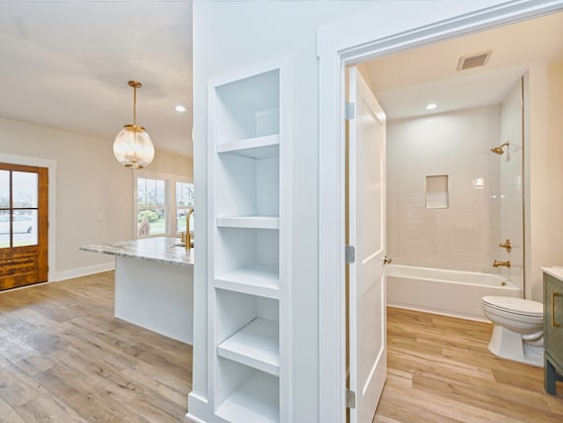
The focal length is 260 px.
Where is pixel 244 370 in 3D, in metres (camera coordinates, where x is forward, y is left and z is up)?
(1.69, 0.24, -1.02)

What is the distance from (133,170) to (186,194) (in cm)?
153

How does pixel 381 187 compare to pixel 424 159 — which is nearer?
pixel 381 187

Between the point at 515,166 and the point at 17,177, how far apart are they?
676 centimetres

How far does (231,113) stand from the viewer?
158 cm

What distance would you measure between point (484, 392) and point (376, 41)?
2.29 metres

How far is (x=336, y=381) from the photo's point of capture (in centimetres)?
118

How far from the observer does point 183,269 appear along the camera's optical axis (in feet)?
8.36

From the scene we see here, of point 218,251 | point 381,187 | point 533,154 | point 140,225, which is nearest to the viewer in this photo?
point 218,251

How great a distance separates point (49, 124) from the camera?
426cm

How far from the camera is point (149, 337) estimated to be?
2635mm

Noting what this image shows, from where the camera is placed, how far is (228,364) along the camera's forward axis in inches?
60.7

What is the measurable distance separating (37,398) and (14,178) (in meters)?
3.81

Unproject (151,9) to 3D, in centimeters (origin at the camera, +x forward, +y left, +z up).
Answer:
(181, 89, 138)

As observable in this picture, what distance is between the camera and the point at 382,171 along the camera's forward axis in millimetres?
1859

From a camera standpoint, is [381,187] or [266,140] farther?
[381,187]

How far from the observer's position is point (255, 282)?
139 centimetres

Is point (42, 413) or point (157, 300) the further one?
point (157, 300)

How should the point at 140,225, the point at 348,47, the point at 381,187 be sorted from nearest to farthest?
the point at 348,47
the point at 381,187
the point at 140,225

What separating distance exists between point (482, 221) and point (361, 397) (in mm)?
3130

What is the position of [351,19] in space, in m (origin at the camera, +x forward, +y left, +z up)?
(1.15, -0.31, 0.84)

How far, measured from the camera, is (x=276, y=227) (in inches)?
51.7

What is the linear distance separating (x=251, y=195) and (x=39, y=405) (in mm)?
1914
